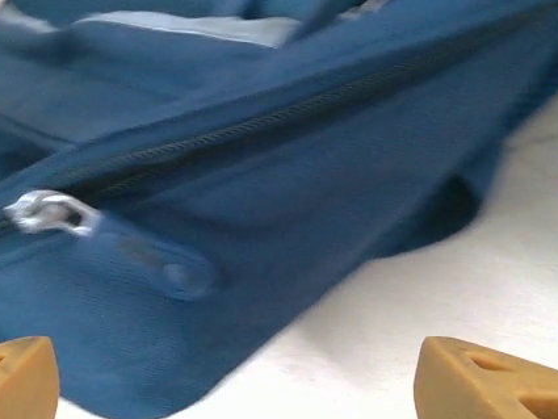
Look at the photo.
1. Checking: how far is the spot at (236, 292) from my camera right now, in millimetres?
Depth: 131 mm.
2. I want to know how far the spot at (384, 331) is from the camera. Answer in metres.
It's roughly 0.211 m from the lens.
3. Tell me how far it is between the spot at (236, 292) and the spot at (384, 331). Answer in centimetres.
Straight line: 9.9 cm.
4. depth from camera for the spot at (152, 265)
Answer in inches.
4.6 in or so.
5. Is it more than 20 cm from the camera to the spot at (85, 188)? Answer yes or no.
no
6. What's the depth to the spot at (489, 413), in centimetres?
Looks like 7.3 cm.
